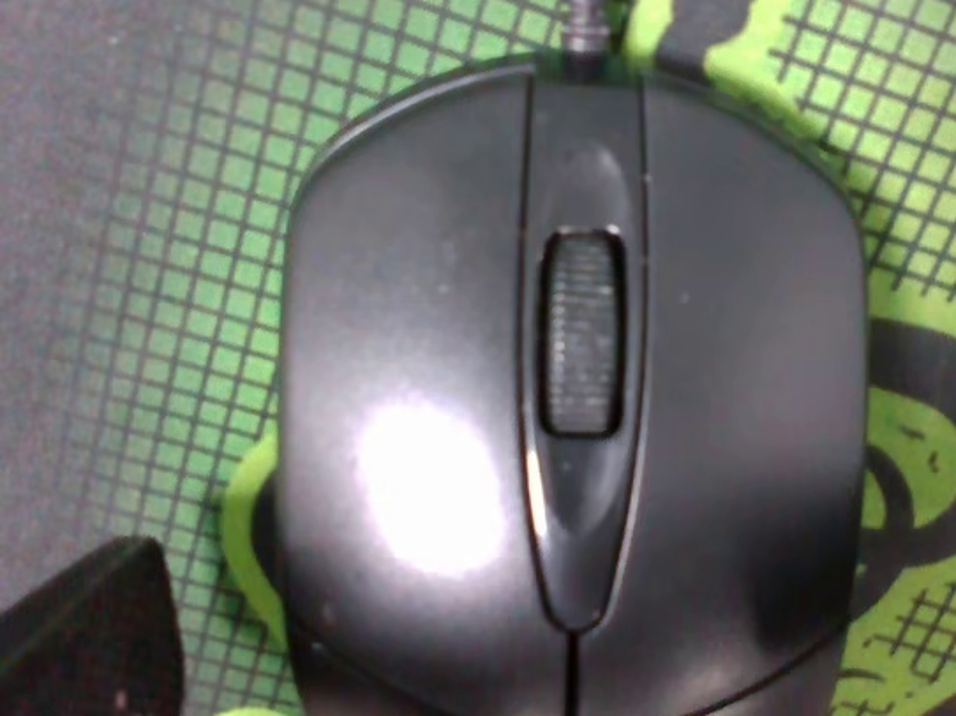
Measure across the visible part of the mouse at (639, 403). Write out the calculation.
Real span ≈ 5.7 cm
Edges: (279, 403), (865, 403)
Span in the image = 865 − 279 = 586 px
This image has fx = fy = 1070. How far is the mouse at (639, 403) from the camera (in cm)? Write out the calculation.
Depth = focal length × real span ÷ span in the image = 1070 × 5.7 ÷ 586 = 10.4 cm
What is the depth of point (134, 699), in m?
0.104
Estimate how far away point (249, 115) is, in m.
0.118
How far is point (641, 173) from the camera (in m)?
0.099
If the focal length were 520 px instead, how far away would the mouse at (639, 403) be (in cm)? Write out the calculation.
Depth = focal length × real span ÷ span in the image = 520 × 5.7 ÷ 586 = 5.1 cm
